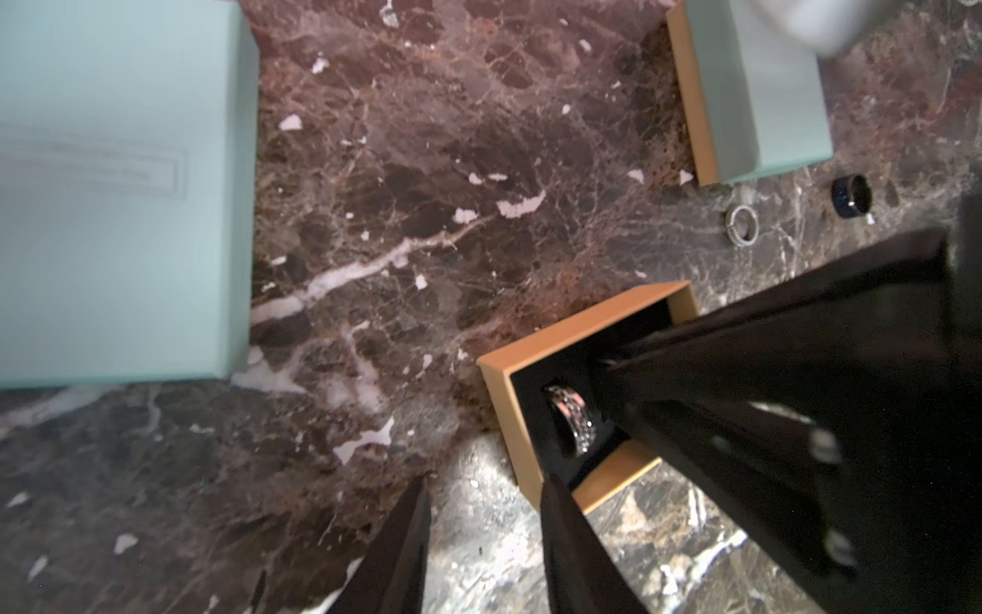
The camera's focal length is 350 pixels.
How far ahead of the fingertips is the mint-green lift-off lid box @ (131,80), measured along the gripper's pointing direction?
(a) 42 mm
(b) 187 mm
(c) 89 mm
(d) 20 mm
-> (d)
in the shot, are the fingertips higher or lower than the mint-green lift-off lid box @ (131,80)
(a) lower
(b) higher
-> (a)
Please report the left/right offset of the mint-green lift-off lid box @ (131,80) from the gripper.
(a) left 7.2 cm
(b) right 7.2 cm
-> (a)
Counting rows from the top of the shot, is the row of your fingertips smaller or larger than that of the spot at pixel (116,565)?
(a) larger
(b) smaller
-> (b)
